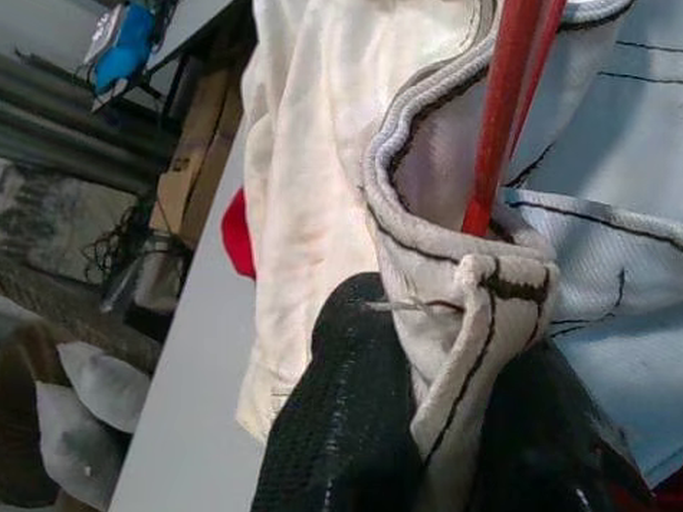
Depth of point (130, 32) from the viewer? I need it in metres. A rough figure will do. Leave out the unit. 1.26
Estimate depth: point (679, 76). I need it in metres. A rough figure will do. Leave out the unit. 0.11
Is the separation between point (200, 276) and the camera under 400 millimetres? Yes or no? no
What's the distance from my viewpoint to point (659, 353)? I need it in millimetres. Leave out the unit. 89
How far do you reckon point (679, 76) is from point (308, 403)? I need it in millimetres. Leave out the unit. 94
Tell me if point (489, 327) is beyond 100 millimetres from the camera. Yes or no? no
